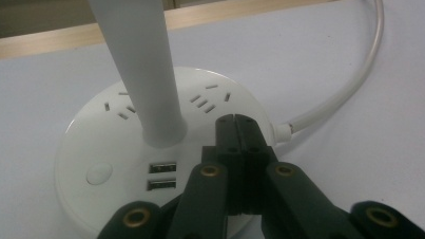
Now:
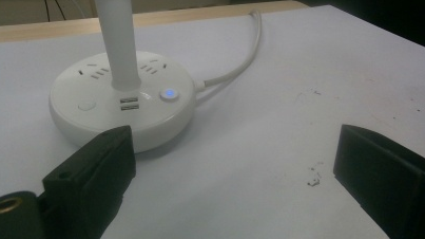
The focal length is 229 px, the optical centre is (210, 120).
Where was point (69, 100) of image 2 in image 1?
[77, 161]
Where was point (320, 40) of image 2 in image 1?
out of view
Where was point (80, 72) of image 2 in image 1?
[107, 106]
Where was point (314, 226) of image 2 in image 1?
out of view
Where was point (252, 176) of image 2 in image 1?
out of view
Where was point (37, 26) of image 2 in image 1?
[96, 27]
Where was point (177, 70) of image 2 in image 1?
[247, 106]
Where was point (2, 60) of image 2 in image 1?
[44, 75]
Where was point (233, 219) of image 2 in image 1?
out of view
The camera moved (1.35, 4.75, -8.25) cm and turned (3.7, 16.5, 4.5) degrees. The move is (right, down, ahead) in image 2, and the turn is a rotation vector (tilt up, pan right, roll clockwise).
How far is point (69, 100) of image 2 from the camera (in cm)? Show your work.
Match in image 1: (77, 161)
Lens distortion: small
With the camera's turn undone = (77, 161) rotated by (-3.7, -16.5, -4.5) degrees = (-31, 206)
Disparity in y = 206 − 100 = 106 px
Pixels from centre = 206 − 120 = 86 px
Depth = (focal length × move down − pixels from centre × move ahead) ÷ disparity = (229 × 4.75 − 86 × (-8.25)) ÷ 106 = (1087.75 − (-709.5)) ÷ 106 = 1797.25 ÷ 106 = 17.0 cm
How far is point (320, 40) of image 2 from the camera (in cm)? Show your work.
Match in image 1: out of view, so can't triangulate
Estimated depth ≈ 38.4 cm
